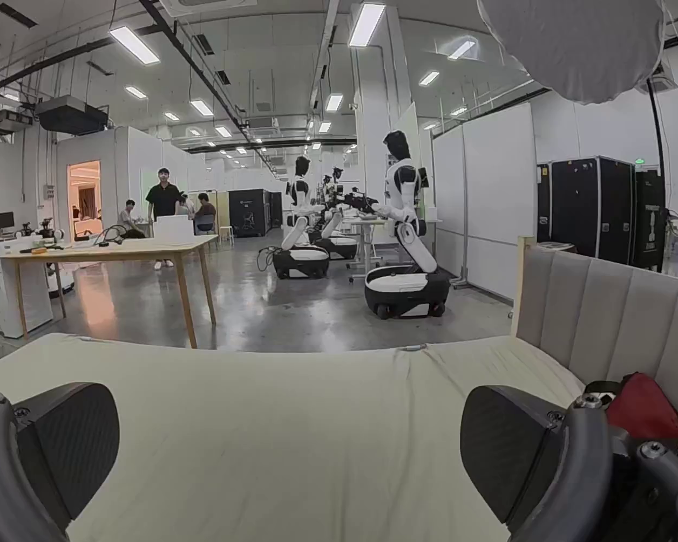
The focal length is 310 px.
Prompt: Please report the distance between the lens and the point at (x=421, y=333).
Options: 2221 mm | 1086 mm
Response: 2221 mm

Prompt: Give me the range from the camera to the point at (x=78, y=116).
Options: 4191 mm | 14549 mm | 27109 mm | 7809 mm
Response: 4191 mm

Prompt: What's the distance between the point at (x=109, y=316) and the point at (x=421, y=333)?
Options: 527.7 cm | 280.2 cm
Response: 280.2 cm

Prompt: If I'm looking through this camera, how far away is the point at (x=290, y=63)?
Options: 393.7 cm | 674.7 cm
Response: 674.7 cm

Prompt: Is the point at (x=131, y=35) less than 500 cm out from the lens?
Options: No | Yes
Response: Yes

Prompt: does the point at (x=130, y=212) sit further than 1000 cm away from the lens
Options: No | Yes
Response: No

